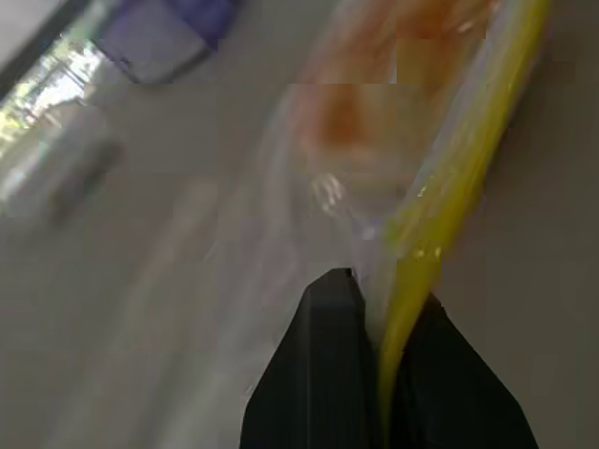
Prompt: Can you measure the spot at x=416, y=393 to the spot at x=123, y=166?
a: 36 centimeters
b: 17 centimeters
Response: a

Prompt: From where this photo was taken, how far away is the spot at x=17, y=2?
a: 18 centimeters
b: 78 centimeters
c: 30 centimeters
d: 48 centimeters
Response: b

Prompt: between the spot at x=123, y=166 and the spot at x=56, y=24 which is further from camera
a: the spot at x=56, y=24
b: the spot at x=123, y=166
Response: a

Prompt: Checking: how far is the spot at x=55, y=151 from the spot at x=425, y=416?
a: 77 centimeters
b: 132 centimeters
c: 27 centimeters
d: 45 centimeters
Response: d

Prompt: Camera-to-spot at x=425, y=416 range?
a: 4 centimeters
b: 3 centimeters
c: 2 centimeters
d: 6 centimeters
Response: d

Prompt: The spot at x=55, y=151: less than 60 centimeters from camera?
a: Yes
b: No
Response: a

Prompt: Kindly provide the distance between the spot at x=17, y=2 and the spot at x=398, y=406.
a: 37 centimeters
b: 88 centimeters
c: 137 centimeters
d: 57 centimeters
Response: b

